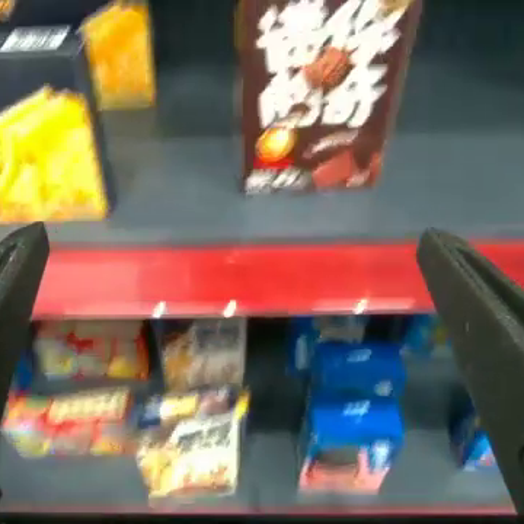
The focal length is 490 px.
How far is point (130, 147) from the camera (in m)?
0.374
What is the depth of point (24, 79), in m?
0.244
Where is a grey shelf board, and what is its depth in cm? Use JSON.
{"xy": [520, 160], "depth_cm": 34.8}
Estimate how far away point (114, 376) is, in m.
0.650
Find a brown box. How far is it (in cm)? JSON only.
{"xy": [326, 48], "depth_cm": 25.6}
